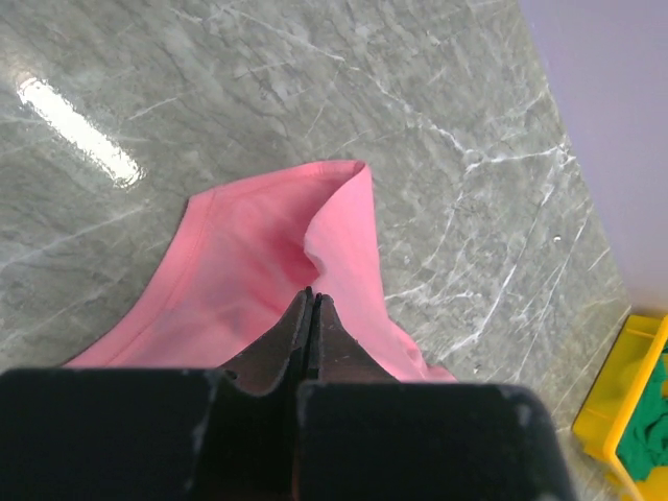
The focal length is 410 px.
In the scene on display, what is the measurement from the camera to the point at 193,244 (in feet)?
0.863

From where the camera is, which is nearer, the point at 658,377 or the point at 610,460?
the point at 610,460

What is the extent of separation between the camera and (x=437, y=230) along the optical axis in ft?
1.279

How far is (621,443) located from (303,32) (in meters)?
0.780

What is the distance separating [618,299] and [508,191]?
356 millimetres

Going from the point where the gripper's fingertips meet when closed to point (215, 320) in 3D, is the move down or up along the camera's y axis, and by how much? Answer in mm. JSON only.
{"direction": "down", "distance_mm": 29}

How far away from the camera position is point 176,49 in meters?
0.243

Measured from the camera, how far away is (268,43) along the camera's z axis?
273 mm

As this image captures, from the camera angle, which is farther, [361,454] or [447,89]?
[447,89]

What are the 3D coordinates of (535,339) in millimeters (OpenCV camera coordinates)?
(261, 111, 520)

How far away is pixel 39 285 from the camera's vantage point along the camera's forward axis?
8.78 inches

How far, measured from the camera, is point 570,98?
459mm

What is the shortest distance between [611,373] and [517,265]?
31.7 cm

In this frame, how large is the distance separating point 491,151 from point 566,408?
0.422 meters

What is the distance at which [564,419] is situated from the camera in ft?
1.963

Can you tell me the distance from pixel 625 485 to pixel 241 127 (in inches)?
30.35

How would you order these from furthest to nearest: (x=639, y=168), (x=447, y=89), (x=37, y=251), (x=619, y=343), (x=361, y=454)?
(x=619, y=343)
(x=639, y=168)
(x=447, y=89)
(x=37, y=251)
(x=361, y=454)

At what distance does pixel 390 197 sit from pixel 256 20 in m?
0.169

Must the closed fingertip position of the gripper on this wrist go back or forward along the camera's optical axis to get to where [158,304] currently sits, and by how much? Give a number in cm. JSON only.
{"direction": "forward", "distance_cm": 10.7}

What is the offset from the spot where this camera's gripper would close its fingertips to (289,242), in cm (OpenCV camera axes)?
(-2.5, -2.5, 14.8)

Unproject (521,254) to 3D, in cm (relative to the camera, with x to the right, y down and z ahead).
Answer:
(21.9, 0.1, 47.2)

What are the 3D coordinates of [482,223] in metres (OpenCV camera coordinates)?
(0.157, -0.031, 0.425)

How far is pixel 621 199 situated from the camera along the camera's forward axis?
20.64 inches

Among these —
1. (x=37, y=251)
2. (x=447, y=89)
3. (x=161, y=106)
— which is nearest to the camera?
(x=37, y=251)

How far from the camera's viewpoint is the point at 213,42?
25.3cm

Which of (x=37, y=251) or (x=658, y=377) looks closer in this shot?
(x=37, y=251)

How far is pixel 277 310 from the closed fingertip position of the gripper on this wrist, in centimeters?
15.7
